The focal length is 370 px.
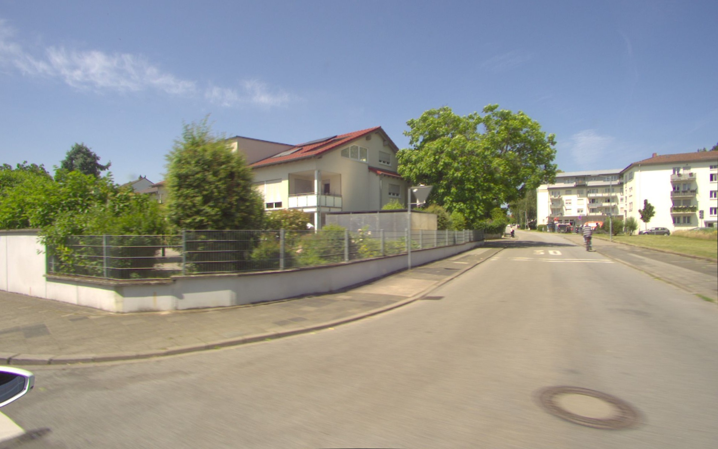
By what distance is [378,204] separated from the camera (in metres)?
30.8

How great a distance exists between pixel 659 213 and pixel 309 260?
7944cm

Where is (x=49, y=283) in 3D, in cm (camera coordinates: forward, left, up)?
(835, 704, -113)

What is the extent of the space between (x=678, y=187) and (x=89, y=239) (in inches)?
3366

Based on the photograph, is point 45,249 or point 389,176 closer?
point 45,249

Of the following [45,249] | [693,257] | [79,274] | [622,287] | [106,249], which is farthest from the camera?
[693,257]

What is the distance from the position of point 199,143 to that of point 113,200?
345 centimetres

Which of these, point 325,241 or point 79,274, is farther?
point 325,241

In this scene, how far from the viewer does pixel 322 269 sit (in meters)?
8.96

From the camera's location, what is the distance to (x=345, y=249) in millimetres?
11841

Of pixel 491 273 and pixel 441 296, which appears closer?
pixel 441 296

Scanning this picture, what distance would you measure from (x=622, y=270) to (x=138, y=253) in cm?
1626

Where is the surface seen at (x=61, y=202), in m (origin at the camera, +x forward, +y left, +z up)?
(8.80, 7.15, 0.65)

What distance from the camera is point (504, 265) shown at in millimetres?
16429

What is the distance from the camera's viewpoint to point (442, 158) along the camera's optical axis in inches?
1286

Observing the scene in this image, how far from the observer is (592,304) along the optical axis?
7.60 m

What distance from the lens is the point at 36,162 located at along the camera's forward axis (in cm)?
6072

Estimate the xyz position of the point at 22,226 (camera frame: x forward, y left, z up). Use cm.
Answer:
(941, 865, 10)

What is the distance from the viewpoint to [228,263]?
26.8ft

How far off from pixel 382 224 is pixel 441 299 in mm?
11035

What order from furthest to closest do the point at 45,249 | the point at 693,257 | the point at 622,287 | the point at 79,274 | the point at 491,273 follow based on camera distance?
the point at 693,257 → the point at 491,273 → the point at 622,287 → the point at 45,249 → the point at 79,274

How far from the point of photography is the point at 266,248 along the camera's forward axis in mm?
9779

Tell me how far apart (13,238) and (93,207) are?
10.3 ft
